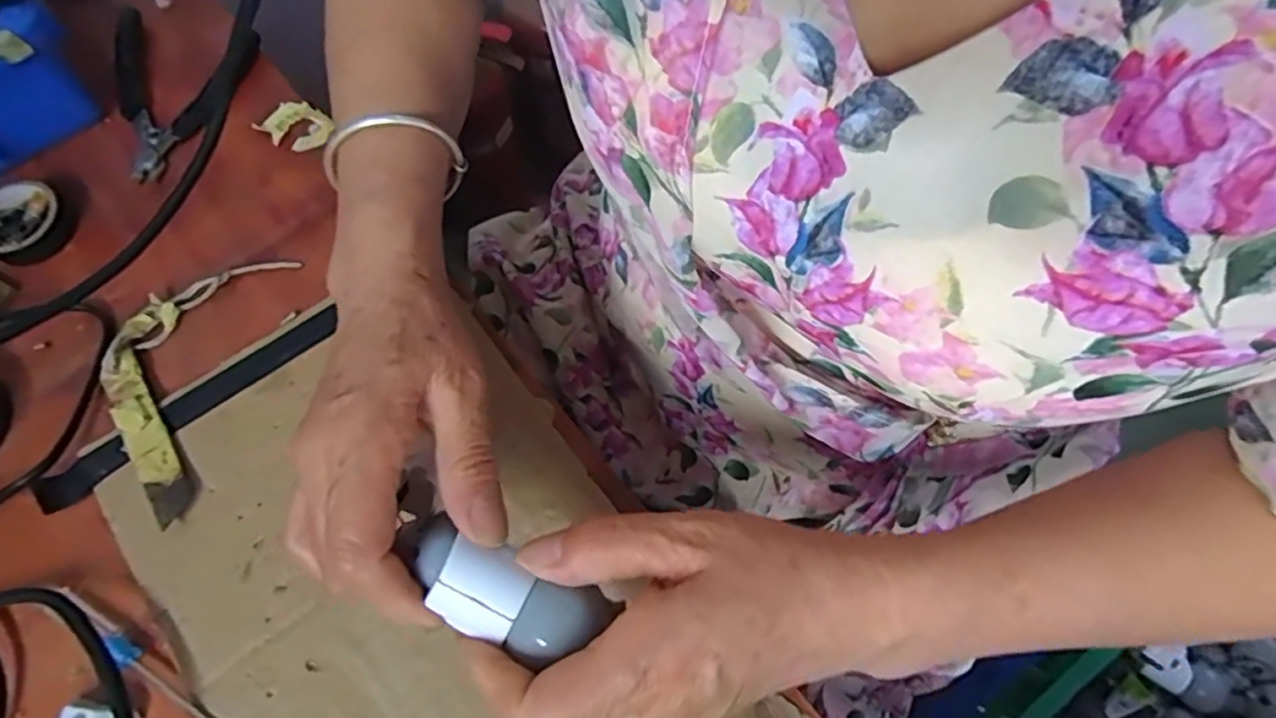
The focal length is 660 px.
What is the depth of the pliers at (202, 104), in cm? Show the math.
Edge pixels: (138, 11), (138, 181)
True size across the line of sight ≈ 10.5 cm
Size in the image = 181 − 11 = 170 px
Depth = focal length × true size / size in the image = 660 × 10.5 / 170 = 40.8 cm
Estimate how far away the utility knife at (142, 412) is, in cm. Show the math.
Edge pixels: (151, 294), (169, 525)
True size across the line of sight ≈ 11.6 cm
Size in the image = √((169 − 151)² + (525 − 294)²) = 232 px
Depth = focal length × true size / size in the image = 660 × 11.6 / 232 = 33.0 cm
